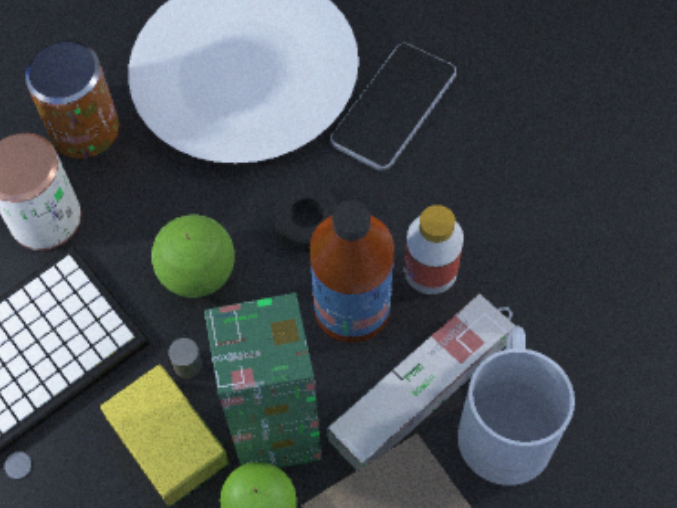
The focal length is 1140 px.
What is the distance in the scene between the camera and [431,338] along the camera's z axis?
103.0 cm

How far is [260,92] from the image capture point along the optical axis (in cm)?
119.0

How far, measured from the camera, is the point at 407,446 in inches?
39.23

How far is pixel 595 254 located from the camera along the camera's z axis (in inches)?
43.59

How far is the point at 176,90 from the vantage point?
1192 mm

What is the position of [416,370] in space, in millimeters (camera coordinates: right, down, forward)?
(67, 101, 1017)

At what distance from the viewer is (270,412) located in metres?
0.88

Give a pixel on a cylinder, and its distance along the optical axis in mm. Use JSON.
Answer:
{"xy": [185, 357], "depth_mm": 1030}

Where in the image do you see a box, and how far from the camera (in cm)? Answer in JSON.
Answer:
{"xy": [420, 382], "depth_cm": 101.2}

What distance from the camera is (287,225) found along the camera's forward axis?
3.620 ft

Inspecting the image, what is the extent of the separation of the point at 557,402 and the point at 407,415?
122 millimetres

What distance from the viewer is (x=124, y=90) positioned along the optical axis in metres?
1.20

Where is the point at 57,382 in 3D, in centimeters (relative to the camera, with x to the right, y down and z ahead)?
(-25.8, 11.9, 103.6)

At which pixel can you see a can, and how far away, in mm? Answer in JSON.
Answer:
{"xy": [31, 190], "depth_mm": 1020}
